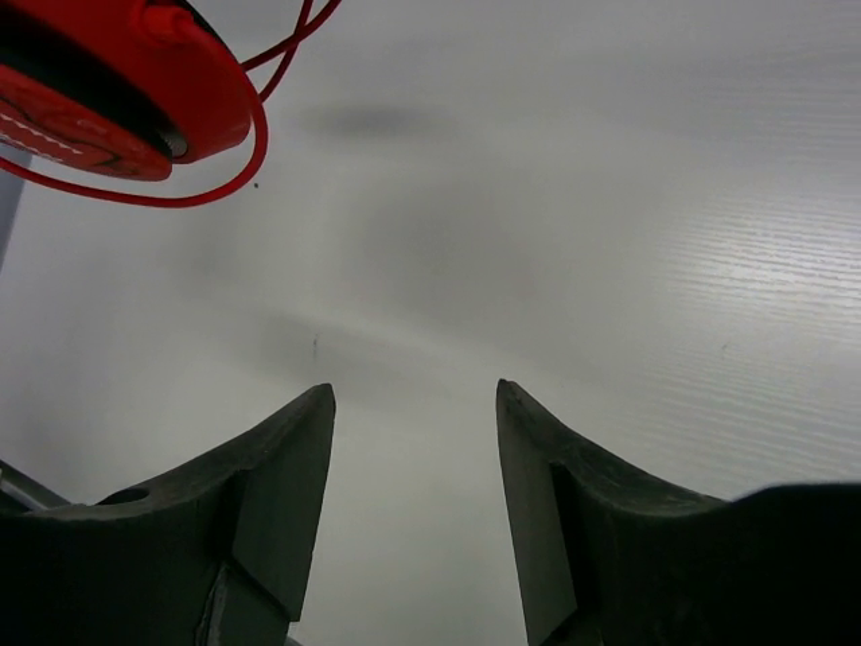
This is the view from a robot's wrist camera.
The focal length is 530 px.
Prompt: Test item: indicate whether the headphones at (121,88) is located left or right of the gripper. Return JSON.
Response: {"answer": "left"}

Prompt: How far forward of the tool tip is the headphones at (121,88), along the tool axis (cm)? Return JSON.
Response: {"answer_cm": 3.1}

